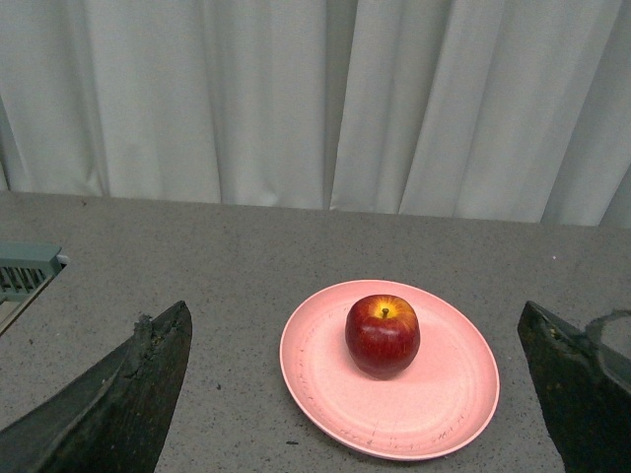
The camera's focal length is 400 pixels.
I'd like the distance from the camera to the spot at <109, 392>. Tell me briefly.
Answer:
Approximately 7 centimetres.
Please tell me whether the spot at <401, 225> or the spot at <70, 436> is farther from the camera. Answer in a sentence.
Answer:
The spot at <401, 225> lies farther out.
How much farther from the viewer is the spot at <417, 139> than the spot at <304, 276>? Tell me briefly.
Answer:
Approximately 9 centimetres.
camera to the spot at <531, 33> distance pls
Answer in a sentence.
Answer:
That's 56 centimetres.
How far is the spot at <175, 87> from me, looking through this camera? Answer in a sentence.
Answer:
The depth is 61 centimetres.
